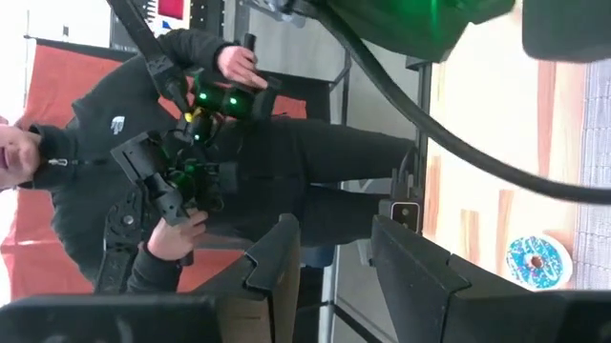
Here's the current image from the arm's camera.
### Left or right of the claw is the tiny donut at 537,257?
right

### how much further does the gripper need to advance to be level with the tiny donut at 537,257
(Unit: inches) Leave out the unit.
5.1

